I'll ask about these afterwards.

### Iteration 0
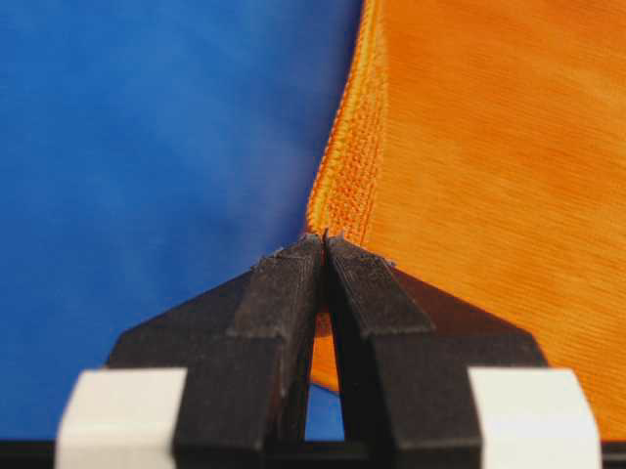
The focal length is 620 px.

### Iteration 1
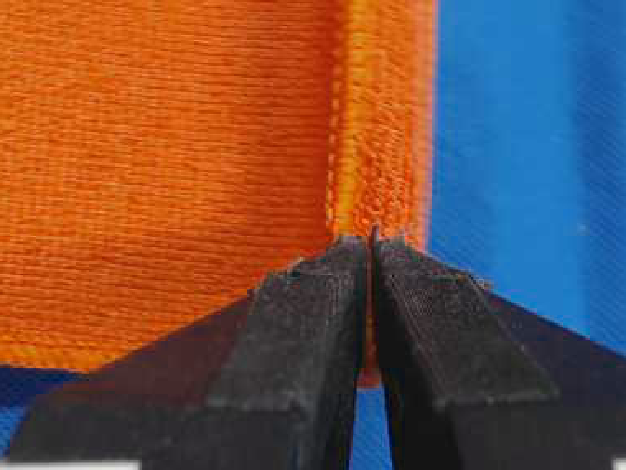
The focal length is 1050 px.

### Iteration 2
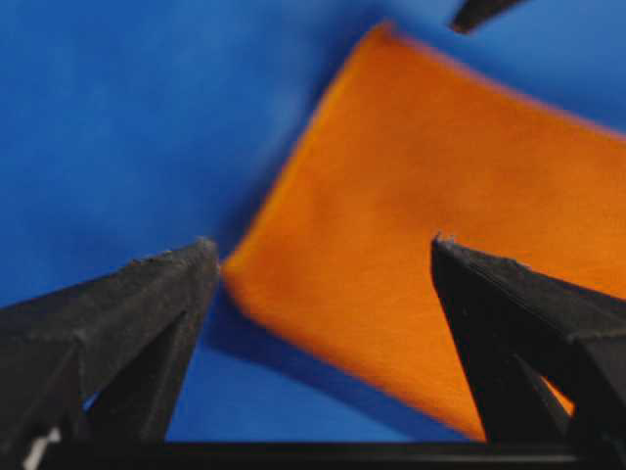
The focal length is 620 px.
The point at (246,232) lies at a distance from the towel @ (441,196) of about 82 mm.
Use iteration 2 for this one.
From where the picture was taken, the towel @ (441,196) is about 258 mm away.
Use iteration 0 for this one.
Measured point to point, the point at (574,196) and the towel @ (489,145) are 34 mm apart.
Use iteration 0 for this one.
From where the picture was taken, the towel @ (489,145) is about 221 mm away.
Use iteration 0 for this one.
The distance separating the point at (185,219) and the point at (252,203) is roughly 25 mm.
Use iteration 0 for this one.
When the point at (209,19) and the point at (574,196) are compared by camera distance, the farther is the point at (209,19).
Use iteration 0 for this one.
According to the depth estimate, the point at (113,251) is 223 mm from the camera.
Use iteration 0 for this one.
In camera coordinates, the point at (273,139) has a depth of 241 mm.
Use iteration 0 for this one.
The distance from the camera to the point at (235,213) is 230 mm.
